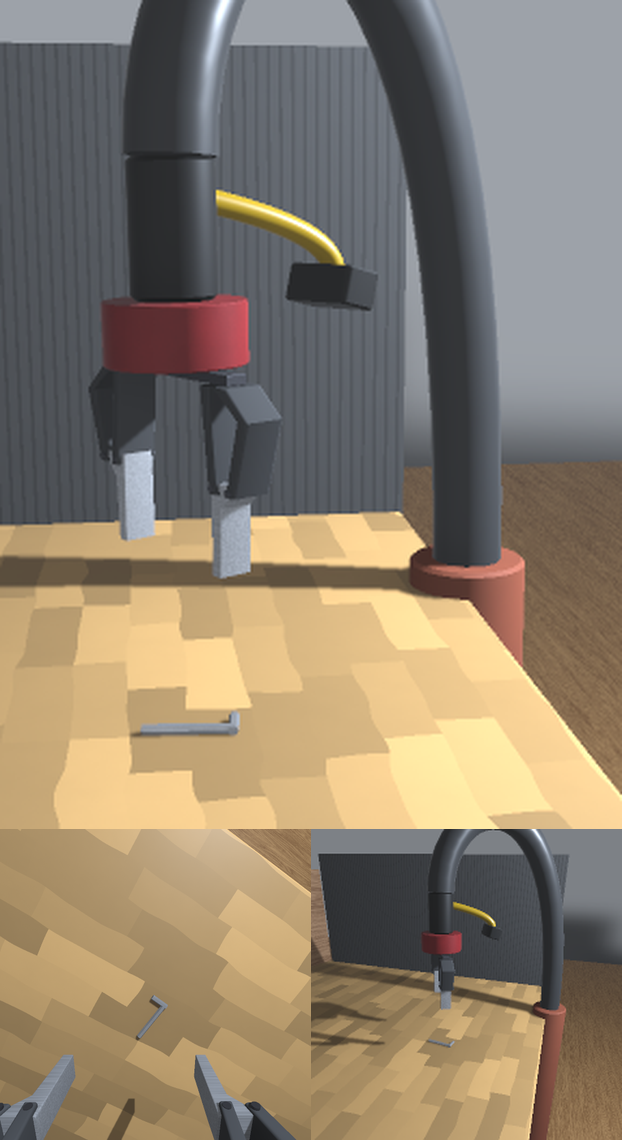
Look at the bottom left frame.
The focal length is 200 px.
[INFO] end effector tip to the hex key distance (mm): 98
